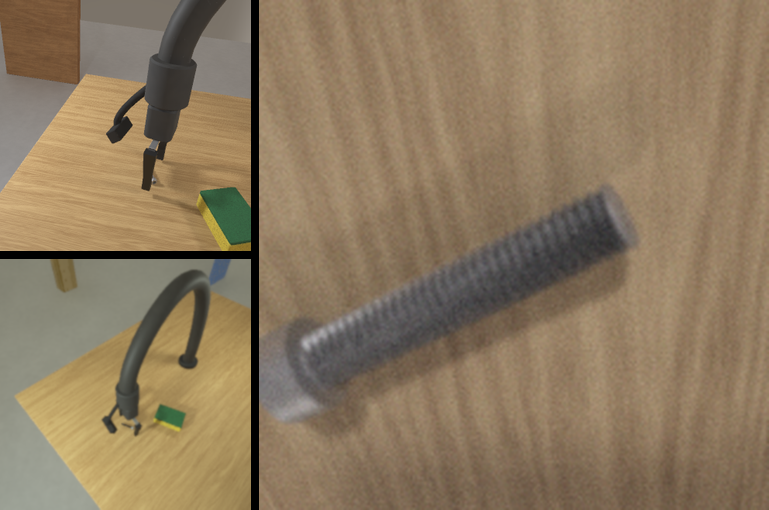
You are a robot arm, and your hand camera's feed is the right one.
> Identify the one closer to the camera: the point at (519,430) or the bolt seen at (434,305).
bolt seen at (434,305)
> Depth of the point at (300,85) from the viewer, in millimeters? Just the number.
78
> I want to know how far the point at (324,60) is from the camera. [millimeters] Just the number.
76
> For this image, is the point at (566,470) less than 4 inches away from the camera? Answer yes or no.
no
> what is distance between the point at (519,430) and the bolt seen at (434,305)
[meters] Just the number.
0.036
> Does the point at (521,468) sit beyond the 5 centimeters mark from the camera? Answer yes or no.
yes
